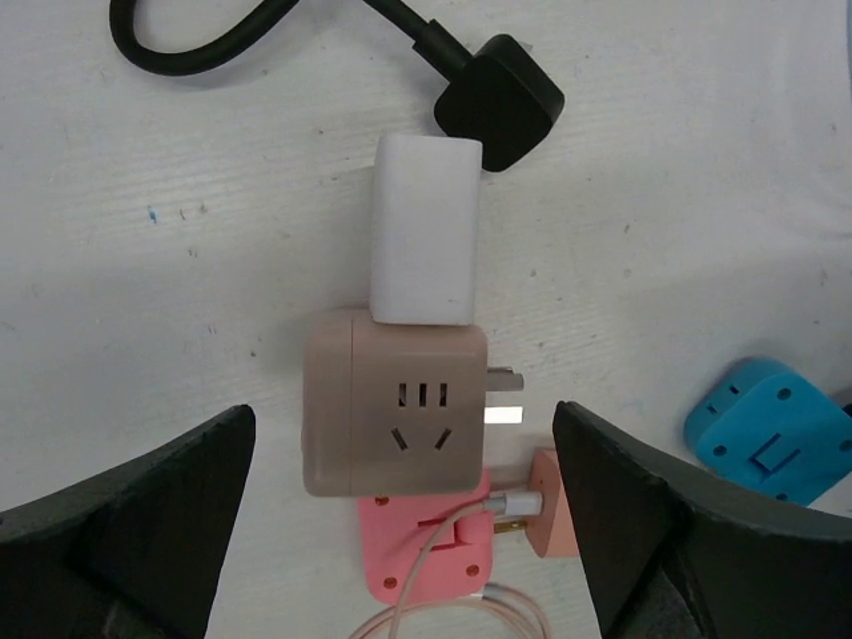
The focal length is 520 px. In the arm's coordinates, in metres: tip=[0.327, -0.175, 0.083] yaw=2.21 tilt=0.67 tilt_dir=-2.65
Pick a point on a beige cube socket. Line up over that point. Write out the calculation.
Beige cube socket: pixel (394, 393)
Going straight down, the gripper lands at: (403, 397)
Offset right in the picture ~ -0.003 m
Offset up in the picture ~ 0.001 m
Picture right, in the arm's axes = (cos(yaw), sin(yaw)) = (cos(2.21), sin(2.21)) = (-0.597, 0.803)
Picture up, in the arm's axes = (-sin(yaw), cos(yaw)) = (-0.803, -0.597)
Move = offset right * picture right + offset up * picture up = -0.003 * (-0.597, 0.803) + 0.001 * (-0.803, -0.597) = (0.001, -0.003) m
New position = tip + move = (0.327, -0.175) + (0.001, -0.003) = (0.328, -0.178) m
Distance to move = sqrt(0.001**2 + (-0.003)**2) = 0.003 m
Lined up to begin with (within 0.02 m)? 0.003 < 0.02, so yes
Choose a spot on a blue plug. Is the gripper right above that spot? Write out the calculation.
Blue plug: pixel (764, 429)
Going straight down, the gripper lands at: (403, 397)
Offset right in the picture ~ 0.161 m
Offset up in the picture ~ -0.034 m
Picture right, in the arm's axes = (cos(yaw), sin(yaw)) = (cos(2.21), sin(2.21)) = (-0.597, 0.803)
Picture up, in the arm's axes = (-sin(yaw), cos(yaw)) = (-0.803, -0.597)
Move = offset right * picture right + offset up * picture up = 0.161 * (-0.597, 0.803) + (-0.034) * (-0.803, -0.597) = (-0.069, 0.150) m
New position = tip + move = (0.327, -0.175) + (-0.069, 0.150) = (0.258, -0.025) m
Distance to move = sqrt((-0.069)**2 + 0.150**2) = 0.165 m
Lined up (within 0.02 m)? 0.165 >= 0.02, so no
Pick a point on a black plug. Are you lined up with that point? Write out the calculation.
Black plug: pixel (501, 103)
Going straight down, the gripper lands at: (403, 397)
Offset right in the picture ~ 0.033 m
Offset up in the picture ~ 0.091 m
Picture right, in the arm's axes = (cos(yaw), sin(yaw)) = (cos(2.21), sin(2.21)) = (-0.597, 0.803)
Picture up, in the arm's axes = (-sin(yaw), cos(yaw)) = (-0.803, -0.597)
Move = offset right * picture right + offset up * picture up = 0.033 * (-0.597, 0.803) + 0.091 * (-0.803, -0.597) = (-0.093, -0.028) m
New position = tip + move = (0.327, -0.175) + (-0.093, -0.028) = (0.234, -0.203) m
Distance to move = sqrt((-0.093)**2 + (-0.028)**2) = 0.097 m
Lined up (within 0.02 m)? 0.097 >= 0.02, so no
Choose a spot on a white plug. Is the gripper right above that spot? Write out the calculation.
White plug: pixel (427, 176)
Going straight down, the gripper lands at: (403, 397)
Offset right in the picture ~ 0.007 m
Offset up in the picture ~ 0.066 m
Picture right, in the arm's axes = (cos(yaw), sin(yaw)) = (cos(2.21), sin(2.21)) = (-0.597, 0.803)
Picture up, in the arm's axes = (-sin(yaw), cos(yaw)) = (-0.803, -0.597)
Move = offset right * picture right + offset up * picture up = 0.007 * (-0.597, 0.803) + 0.066 * (-0.803, -0.597) = (-0.057, -0.034) m
New position = tip + move = (0.327, -0.175) + (-0.057, -0.034) = (0.270, -0.209) m
Distance to move = sqrt((-0.057)**2 + (-0.034)**2) = 0.066 m
Lined up (within 0.02 m)? 0.066 >= 0.02, so no
